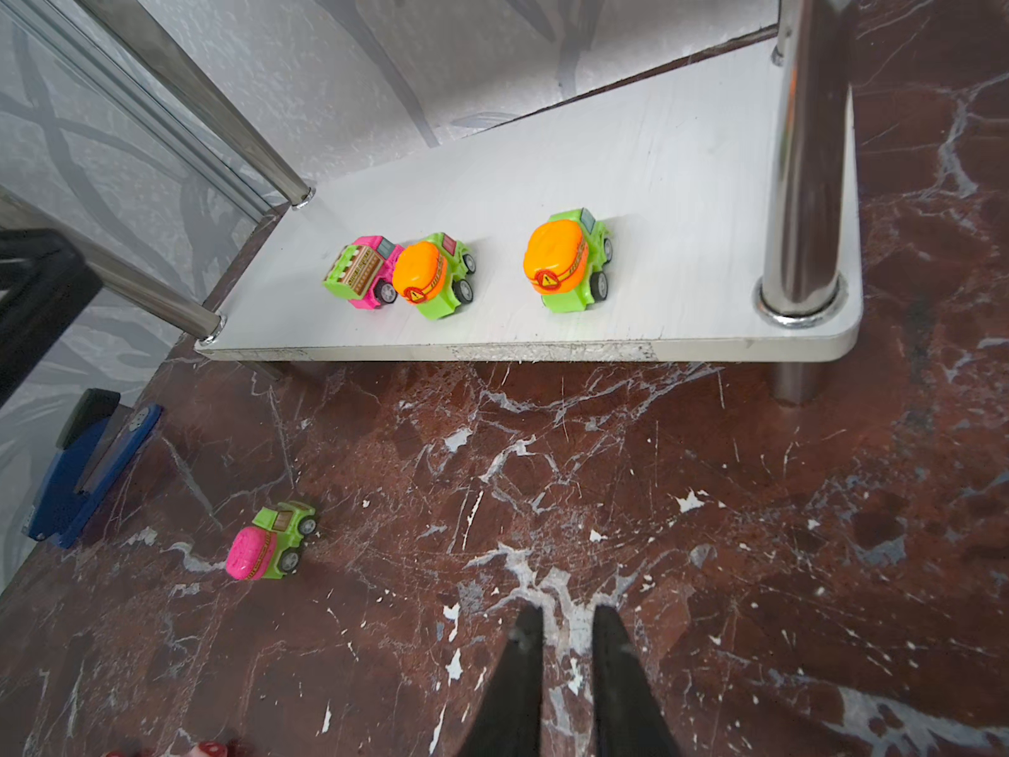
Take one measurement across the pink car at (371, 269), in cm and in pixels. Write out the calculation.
Real size ≈ 4.6 cm
Opposite edges: (351, 303), (389, 240)
Size in the image = √((389 - 351)² + (303 - 240)²) = 74 px
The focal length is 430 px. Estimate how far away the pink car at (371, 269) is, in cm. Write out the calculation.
Distance = focal length · real size / size in the image = 430 · 4.6 / 74 = 26.7 cm
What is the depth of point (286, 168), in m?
0.427
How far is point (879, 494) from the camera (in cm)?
17.8
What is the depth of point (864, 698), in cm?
15.2
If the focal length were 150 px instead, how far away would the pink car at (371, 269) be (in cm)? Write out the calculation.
Distance = focal length · real size / size in the image = 150 · 4.6 / 74 = 9.3 cm
